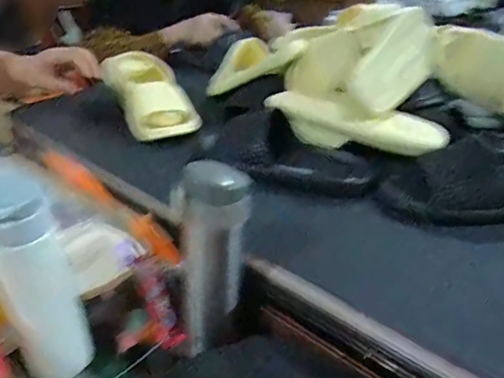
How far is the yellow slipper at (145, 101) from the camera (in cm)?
83.7
